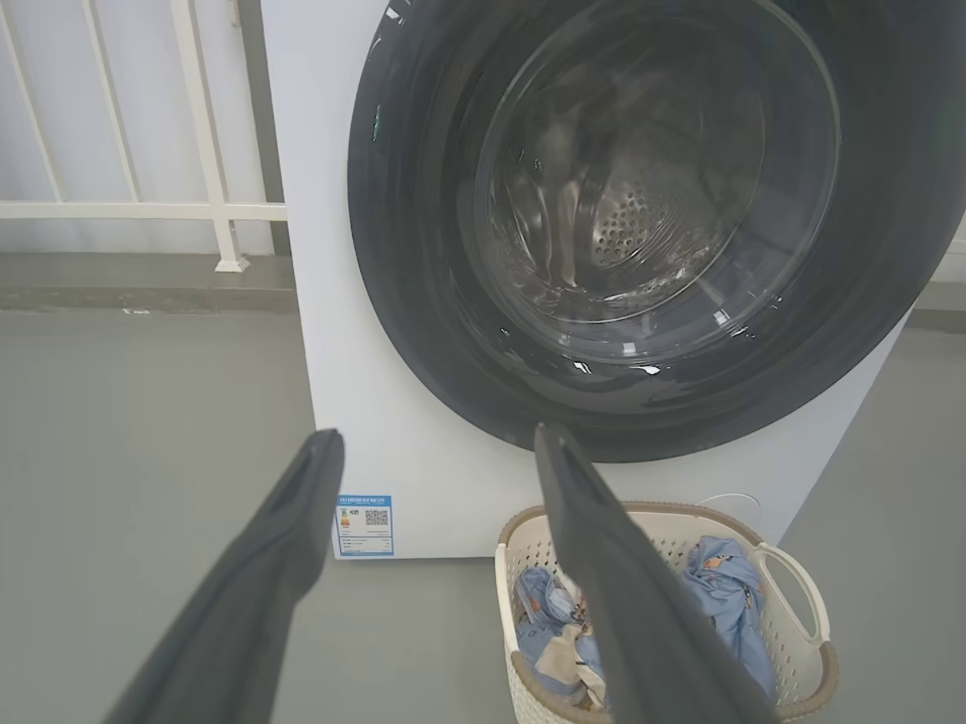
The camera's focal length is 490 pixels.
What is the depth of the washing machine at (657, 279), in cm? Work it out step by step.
True span: about 52.7 cm
Endpoints: (297, 279), (927, 279)
Span in the image = 927 - 297 = 630 px
Depth = focal length * true span / span in the image = 490 * 52.7 / 630 = 41.0 cm
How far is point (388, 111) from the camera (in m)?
0.330
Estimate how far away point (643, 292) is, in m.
0.486
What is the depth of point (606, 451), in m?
0.481
